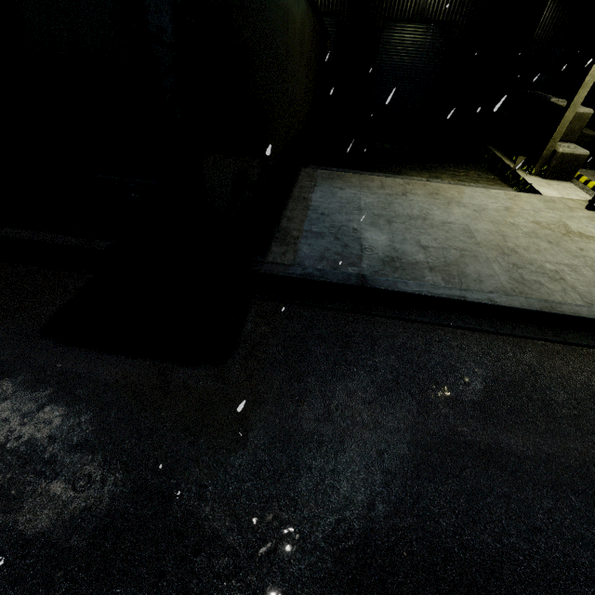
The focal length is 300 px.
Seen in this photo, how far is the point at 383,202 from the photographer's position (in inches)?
297

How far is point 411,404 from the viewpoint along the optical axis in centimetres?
373

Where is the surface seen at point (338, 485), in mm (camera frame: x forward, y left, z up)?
(3018, -420, -1910)

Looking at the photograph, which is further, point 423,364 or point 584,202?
point 584,202

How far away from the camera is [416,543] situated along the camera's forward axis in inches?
107

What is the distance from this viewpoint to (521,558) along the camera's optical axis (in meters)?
2.68

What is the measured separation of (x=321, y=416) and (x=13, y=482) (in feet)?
10.2

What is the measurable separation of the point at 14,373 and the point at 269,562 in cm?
375

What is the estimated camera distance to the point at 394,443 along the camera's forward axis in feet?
11.0

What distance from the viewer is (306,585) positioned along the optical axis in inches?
97.0

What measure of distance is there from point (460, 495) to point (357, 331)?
2279mm

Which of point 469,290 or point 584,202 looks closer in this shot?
point 469,290

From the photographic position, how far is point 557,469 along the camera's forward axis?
10.7 feet

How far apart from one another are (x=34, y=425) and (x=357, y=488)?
3549mm

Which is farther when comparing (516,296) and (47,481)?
(516,296)

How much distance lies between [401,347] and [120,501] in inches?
149

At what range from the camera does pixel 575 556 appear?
2711 mm

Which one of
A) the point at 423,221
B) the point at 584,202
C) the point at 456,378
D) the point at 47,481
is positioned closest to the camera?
the point at 47,481

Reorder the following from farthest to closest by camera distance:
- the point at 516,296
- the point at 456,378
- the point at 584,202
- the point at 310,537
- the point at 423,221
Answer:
the point at 584,202 > the point at 423,221 > the point at 516,296 > the point at 456,378 > the point at 310,537

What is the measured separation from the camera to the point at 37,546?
8.35 ft

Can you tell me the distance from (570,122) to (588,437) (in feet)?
37.4

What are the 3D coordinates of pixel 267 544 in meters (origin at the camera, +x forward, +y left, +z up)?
(2.64, 0.27, -2.19)

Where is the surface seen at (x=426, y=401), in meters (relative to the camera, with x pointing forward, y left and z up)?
(3.78, -1.64, -1.32)
